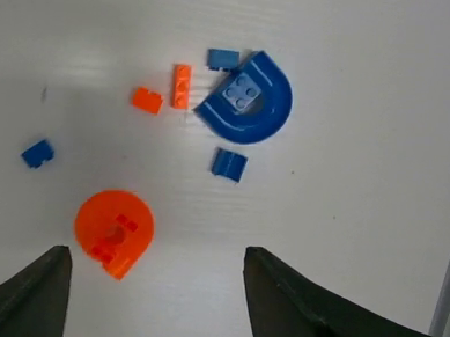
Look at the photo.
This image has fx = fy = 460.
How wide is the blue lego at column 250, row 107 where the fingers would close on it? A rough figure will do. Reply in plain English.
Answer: The span of the blue lego at column 250, row 107 from edge to edge is 5 cm.
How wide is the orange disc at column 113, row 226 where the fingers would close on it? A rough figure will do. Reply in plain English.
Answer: The span of the orange disc at column 113, row 226 from edge to edge is 5 cm.
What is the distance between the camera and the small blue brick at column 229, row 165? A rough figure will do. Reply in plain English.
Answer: The distance from the camera to the small blue brick at column 229, row 165 is 27 cm.
